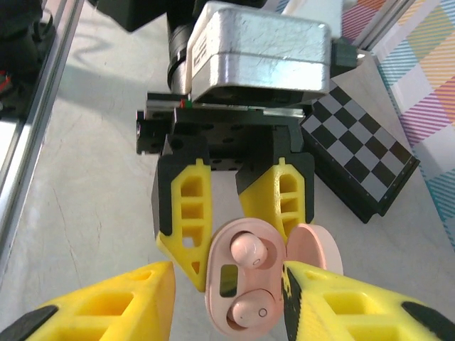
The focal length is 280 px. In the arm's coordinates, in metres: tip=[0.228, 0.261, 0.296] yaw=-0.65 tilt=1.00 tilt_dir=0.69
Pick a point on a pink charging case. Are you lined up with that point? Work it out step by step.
Pink charging case: at (245, 284)
Going straight down, the gripper lands at: (194, 291)
Offset right in the image: about 0.022 m
Offset up in the image: about 0.003 m
Image right, in the arm's axes = (cos(yaw), sin(yaw)) = (cos(-0.65), sin(-0.65)) = (0.796, -0.605)
Image up, in the arm's axes = (-sin(yaw), cos(yaw)) = (0.605, 0.796)
Move = offset right * image right + offset up * image up = 0.022 * (0.796, -0.605) + 0.003 * (0.605, 0.796) = (0.019, -0.011) m
Goal = tip + move = (0.228, 0.261) + (0.019, -0.011) = (0.247, 0.250) m
Distance to move = sqrt(0.019^2 + (-0.011)^2) = 0.022 m
Lined up (within 0.02 m)? 0.022 >= 0.02, so no
